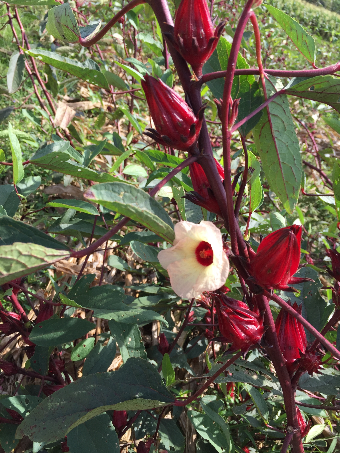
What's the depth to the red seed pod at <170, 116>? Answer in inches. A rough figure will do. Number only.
10
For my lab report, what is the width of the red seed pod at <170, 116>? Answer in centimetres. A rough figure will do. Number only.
4
